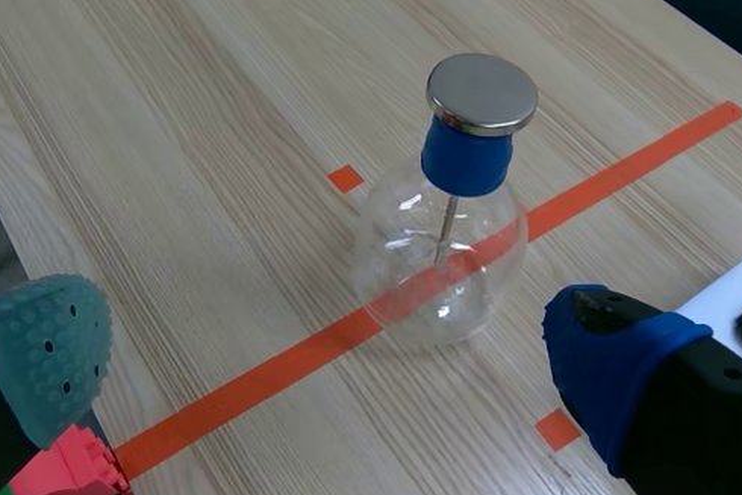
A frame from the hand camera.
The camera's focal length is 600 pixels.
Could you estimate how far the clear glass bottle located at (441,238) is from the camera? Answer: 11.2 inches.
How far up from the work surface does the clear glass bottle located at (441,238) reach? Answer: 6.1 inches.
